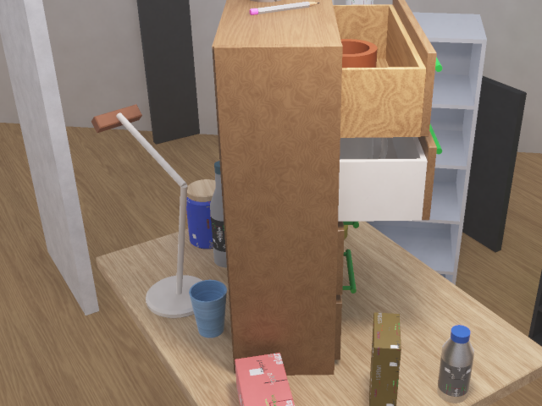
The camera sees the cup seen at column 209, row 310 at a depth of 126 centimetres.
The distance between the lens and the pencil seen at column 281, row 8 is 108 centimetres.
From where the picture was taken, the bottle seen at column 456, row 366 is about 110 centimetres away.
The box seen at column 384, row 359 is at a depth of 103 centimetres.
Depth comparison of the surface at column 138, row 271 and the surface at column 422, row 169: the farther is the surface at column 138, row 271.
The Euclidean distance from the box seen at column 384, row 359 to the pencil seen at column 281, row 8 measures 56 centimetres.
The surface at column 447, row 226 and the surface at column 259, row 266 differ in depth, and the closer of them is the surface at column 259, row 266.
